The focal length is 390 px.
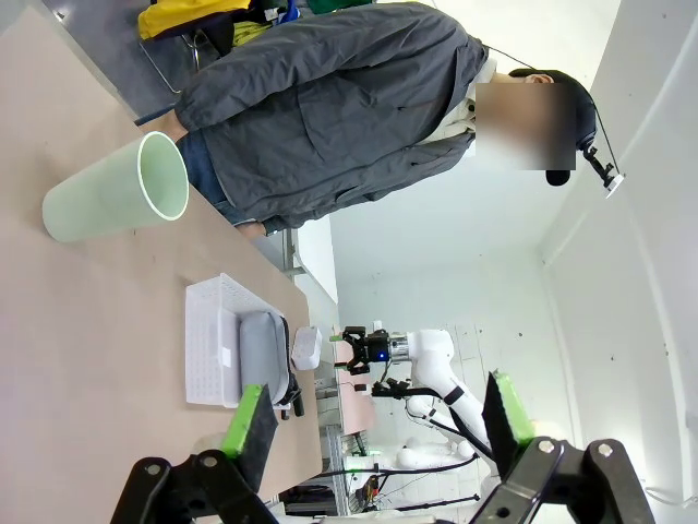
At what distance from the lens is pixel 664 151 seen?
1.69 meters

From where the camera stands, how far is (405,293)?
3873 millimetres

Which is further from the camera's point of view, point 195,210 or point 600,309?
point 600,309

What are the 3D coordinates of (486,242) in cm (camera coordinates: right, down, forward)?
(129.6, -38.5, 377.8)

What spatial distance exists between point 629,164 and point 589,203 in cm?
68.5

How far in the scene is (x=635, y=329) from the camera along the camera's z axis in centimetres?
221.8

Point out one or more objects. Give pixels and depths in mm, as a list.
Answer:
- cup (108,200): 305 mm

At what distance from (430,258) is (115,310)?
3.68 m

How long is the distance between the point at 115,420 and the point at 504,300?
3.79 metres

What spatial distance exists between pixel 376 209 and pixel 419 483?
7.899ft

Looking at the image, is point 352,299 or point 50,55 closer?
point 50,55

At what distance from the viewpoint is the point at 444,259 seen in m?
3.99

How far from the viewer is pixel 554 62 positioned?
222.9cm

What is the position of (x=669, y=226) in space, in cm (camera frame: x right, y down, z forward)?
(181.1, -31.9, 176.9)

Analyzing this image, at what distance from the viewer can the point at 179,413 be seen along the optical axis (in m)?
0.53

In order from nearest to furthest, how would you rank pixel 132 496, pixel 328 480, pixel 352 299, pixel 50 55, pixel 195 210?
pixel 132 496
pixel 50 55
pixel 195 210
pixel 328 480
pixel 352 299

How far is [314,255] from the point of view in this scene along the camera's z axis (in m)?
1.68

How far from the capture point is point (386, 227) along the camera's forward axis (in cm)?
352.3
